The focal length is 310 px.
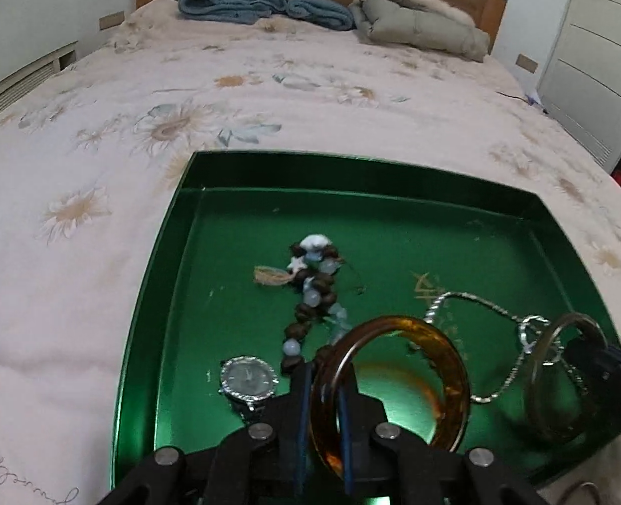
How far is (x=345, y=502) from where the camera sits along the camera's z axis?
0.09 m

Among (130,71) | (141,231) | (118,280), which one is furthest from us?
(130,71)

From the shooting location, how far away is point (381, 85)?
49.7 centimetres

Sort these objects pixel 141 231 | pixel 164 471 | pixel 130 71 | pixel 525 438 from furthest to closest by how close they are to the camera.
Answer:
1. pixel 130 71
2. pixel 141 231
3. pixel 525 438
4. pixel 164 471

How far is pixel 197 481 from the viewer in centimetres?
5.6

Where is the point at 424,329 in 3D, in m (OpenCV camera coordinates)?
(0.048, 0.032, 0.120)

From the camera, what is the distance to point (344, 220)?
0.690ft

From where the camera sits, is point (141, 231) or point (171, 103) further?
point (171, 103)

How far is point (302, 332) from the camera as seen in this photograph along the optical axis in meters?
0.14

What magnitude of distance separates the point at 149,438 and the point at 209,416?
3.0 centimetres

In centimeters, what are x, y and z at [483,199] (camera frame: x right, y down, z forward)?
(15.0, -5.0, 23.7)

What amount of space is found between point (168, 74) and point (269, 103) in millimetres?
307

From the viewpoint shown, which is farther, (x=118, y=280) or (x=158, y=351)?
(x=118, y=280)

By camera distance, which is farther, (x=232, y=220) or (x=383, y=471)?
(x=232, y=220)

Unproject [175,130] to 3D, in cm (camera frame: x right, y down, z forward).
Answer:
(-15.1, -14.0, 30.2)

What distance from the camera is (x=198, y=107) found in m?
0.35

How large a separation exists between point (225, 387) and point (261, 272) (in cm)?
7.4

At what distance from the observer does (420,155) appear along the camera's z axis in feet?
1.01

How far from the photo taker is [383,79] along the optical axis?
532 mm

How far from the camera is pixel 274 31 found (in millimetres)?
911

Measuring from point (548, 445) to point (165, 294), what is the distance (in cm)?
23.2

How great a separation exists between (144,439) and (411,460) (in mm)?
105

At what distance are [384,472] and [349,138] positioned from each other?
30.5 cm
